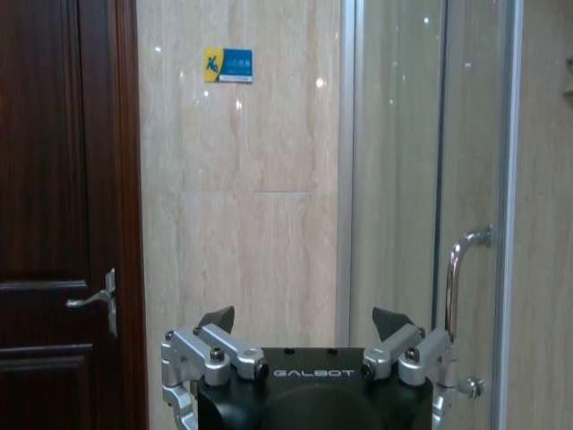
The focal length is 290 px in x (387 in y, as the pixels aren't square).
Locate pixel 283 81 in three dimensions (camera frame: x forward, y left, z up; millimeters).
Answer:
(738, 16, 264)

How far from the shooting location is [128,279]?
27.96 inches

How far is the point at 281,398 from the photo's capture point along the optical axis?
0.369 feet

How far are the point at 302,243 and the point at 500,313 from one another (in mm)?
485

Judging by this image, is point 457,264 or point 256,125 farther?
point 256,125

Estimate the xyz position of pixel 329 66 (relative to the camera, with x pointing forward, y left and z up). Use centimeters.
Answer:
(74.8, -10.2, 29.8)

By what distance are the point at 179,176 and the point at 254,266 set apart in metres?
0.256

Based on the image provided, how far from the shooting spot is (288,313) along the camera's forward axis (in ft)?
2.556

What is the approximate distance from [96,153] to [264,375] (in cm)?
86.0

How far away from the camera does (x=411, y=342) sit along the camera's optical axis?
14.4 centimetres

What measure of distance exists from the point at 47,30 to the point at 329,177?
79.8cm

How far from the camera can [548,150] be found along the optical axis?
848mm

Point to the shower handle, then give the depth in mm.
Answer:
(453, 279), 355 mm

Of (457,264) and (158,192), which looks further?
(158,192)

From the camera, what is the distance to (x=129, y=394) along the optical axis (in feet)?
2.383

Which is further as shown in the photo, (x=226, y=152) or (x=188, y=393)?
(x=226, y=152)

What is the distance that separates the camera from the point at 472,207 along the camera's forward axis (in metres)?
0.362

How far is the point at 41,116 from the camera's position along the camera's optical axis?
76.4 cm
